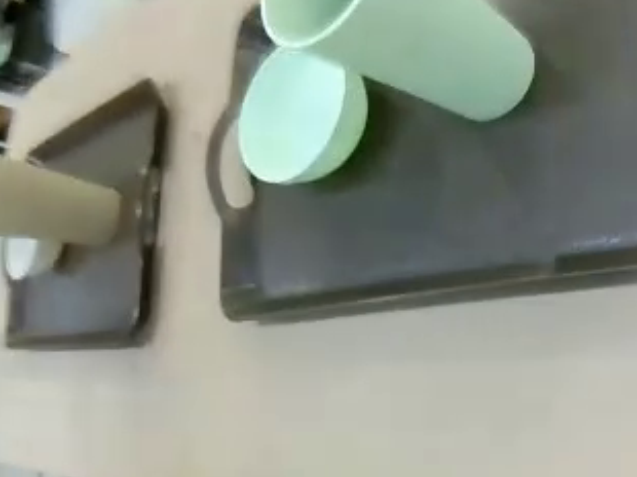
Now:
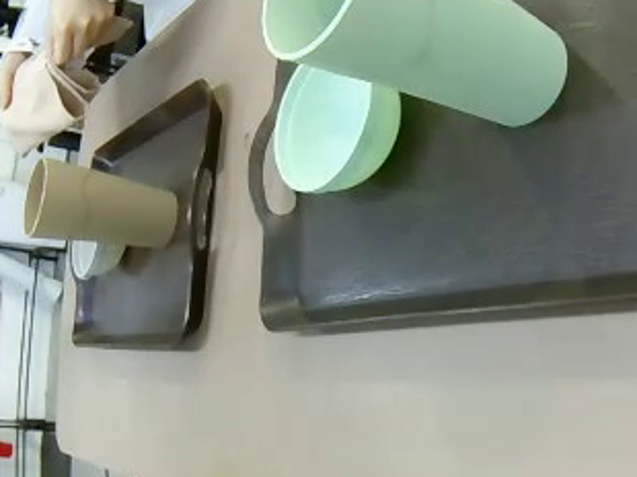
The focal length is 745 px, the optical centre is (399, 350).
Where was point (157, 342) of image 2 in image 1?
[101, 340]
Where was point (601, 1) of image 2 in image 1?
[567, 5]
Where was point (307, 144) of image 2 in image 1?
[276, 137]
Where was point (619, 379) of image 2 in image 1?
[592, 349]
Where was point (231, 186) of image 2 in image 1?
[180, 182]
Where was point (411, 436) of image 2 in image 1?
[383, 416]
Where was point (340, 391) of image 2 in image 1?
[305, 377]
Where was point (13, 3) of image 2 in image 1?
out of view
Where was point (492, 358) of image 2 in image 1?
[464, 337]
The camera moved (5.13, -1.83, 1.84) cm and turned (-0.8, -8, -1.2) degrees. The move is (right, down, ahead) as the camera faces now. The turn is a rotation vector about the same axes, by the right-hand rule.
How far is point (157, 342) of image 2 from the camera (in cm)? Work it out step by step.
In image 1: (101, 340)
Lens distortion: too large to triangulate
Depth by eye ≈ 77.4 cm
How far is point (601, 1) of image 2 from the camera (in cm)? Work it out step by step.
In image 1: (567, 5)
Lens distortion: too large to triangulate
Depth by eye ≈ 39.0 cm
